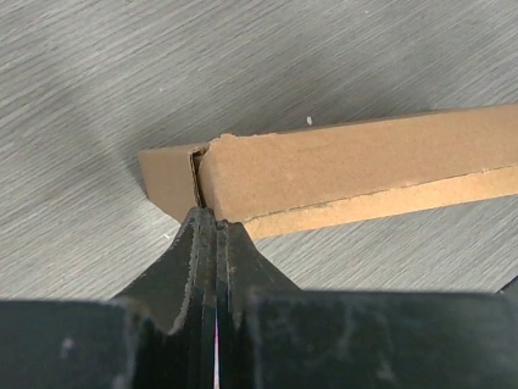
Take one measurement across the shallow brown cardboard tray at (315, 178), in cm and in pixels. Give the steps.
True size ≈ 3.2 cm
Edges: (376, 121), (386, 215)
Size in the image = √((386 − 376)² + (215 − 121)²) = 95 px
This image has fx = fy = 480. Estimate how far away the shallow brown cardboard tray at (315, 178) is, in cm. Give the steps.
Depth = focal length × true size / size in the image = 480 × 3.2 / 95 = 16.2 cm
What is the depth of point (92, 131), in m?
0.265
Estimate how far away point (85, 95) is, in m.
0.263
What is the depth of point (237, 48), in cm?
28.7
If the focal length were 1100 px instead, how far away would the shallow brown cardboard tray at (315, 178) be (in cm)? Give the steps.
Depth = focal length × true size / size in the image = 1100 × 3.2 / 95 = 37.1 cm
